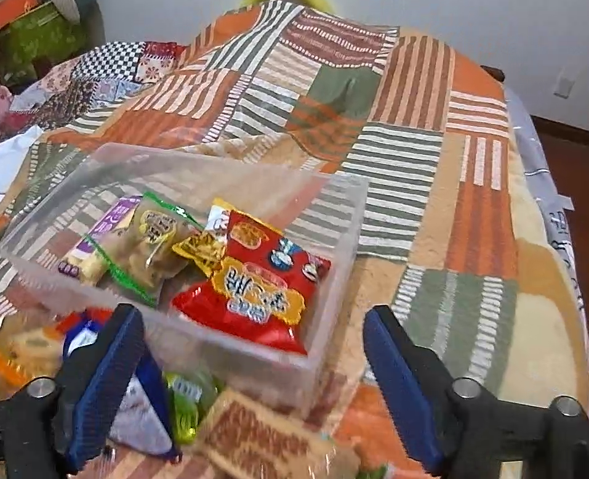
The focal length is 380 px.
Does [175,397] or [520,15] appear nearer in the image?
[175,397]

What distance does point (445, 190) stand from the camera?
42.5 centimetres

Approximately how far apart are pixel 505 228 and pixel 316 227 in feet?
0.683

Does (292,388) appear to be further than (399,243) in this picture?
No

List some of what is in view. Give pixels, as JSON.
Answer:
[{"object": "clear box", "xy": [341, 240]}]

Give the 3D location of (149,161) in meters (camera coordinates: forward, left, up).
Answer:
(0.326, 0.132, 0.071)

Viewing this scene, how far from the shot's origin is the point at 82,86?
89.5 cm

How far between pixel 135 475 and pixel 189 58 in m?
0.719

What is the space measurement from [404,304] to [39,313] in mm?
306

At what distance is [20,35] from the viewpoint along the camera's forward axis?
1.049 m

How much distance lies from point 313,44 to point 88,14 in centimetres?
136.0

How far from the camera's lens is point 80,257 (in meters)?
0.290

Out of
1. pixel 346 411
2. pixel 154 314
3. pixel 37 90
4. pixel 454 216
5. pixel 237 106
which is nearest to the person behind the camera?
pixel 154 314

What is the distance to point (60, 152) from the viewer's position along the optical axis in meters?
0.395

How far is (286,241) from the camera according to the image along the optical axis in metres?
0.287

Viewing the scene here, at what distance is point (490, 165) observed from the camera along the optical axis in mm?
456

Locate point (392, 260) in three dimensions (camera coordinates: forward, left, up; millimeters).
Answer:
(328, -86, -19)

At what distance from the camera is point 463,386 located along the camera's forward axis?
7.6 cm
